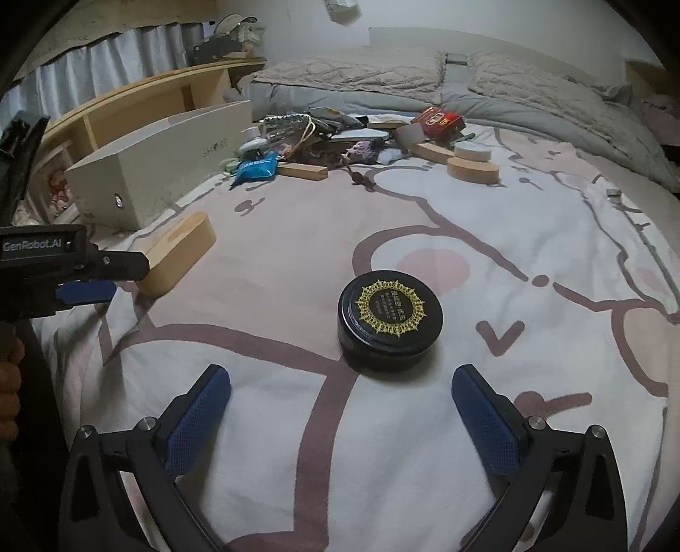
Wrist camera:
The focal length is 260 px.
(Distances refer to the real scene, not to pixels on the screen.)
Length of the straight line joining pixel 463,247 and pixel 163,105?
Around 132.6 centimetres
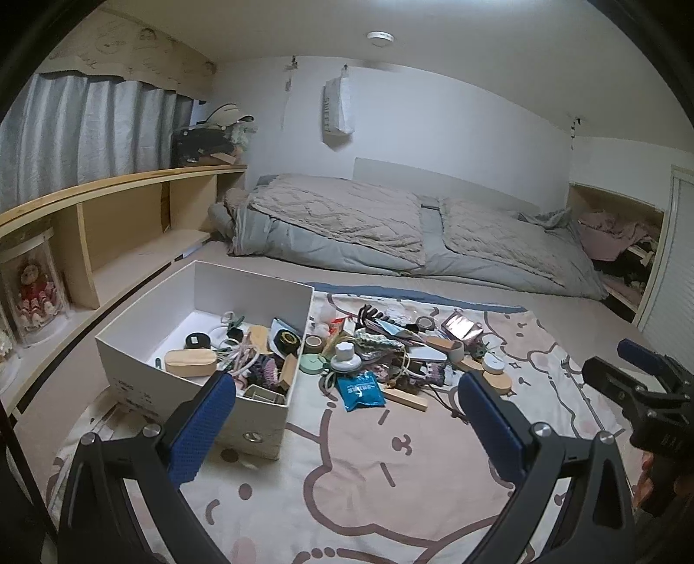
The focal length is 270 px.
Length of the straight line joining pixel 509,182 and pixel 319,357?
Around 145.8 centimetres
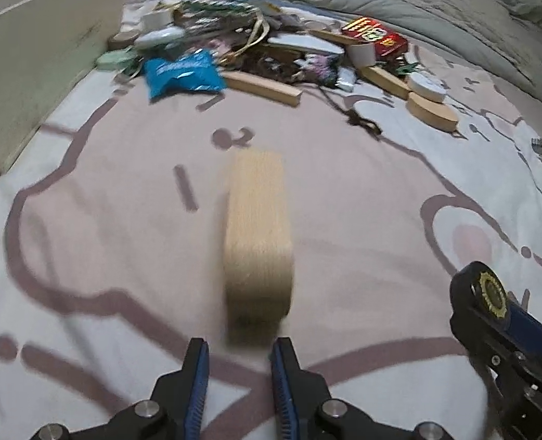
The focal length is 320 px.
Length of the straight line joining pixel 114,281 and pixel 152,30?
Around 25.8 centimetres
